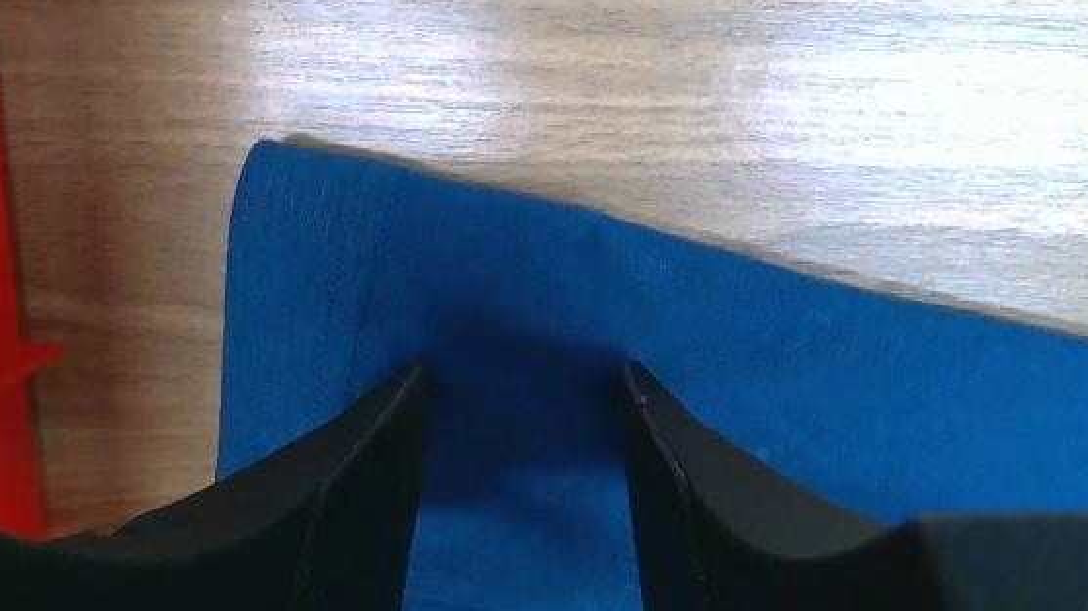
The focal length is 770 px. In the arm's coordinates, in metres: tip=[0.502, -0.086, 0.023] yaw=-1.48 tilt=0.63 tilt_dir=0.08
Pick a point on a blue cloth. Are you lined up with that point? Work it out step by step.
Blue cloth: at (905, 408)
Spot straight below the gripper: (519, 375)
Gap right in the image ≈ 0.077 m
Gap up in the image ≈ -0.007 m
Image right, in the arm's axes = (cos(yaw), sin(yaw)) = (cos(-1.48), sin(-1.48)) = (0.091, -0.996)
Image up, in the arm's axes = (-sin(yaw), cos(yaw)) = (0.996, 0.091)
Move = gap right × image right + gap up × image up = 0.077 × (0.091, -0.996) + (-0.007) × (0.996, 0.091) = (0.000, -0.077) m
New position = tip + move = (0.502, -0.086) + (0.000, -0.077) = (0.502, -0.163) m
Distance to move = √(0.000² + (-0.077)²) = 0.077 m
Lined up (within 0.02 m)? 0.077 ≥ 0.02, so no
